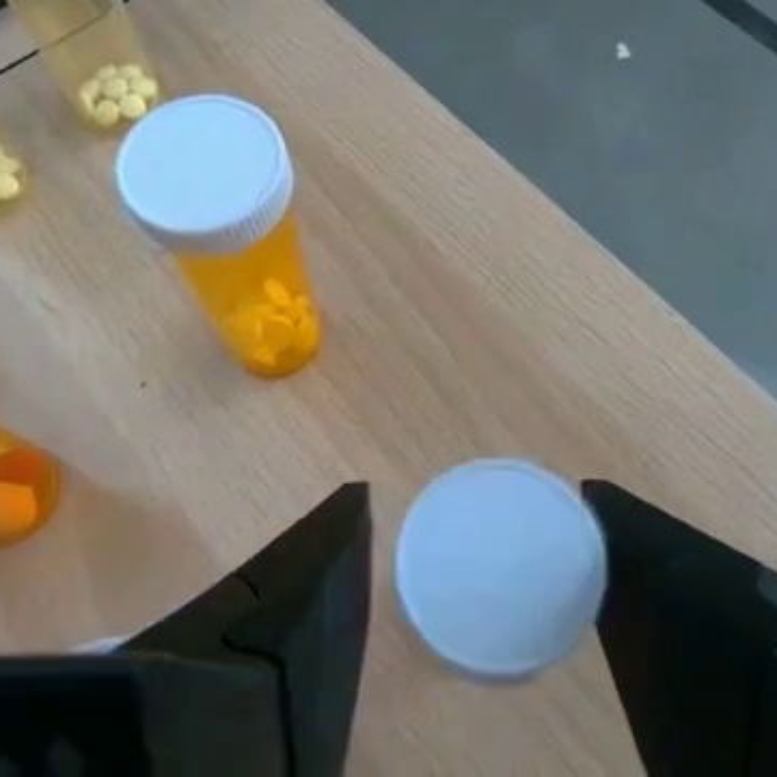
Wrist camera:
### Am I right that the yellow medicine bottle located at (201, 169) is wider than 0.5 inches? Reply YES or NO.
YES

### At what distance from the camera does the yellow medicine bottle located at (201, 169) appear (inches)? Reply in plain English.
The camera sees the yellow medicine bottle located at (201, 169) at a depth of 4.3 inches.

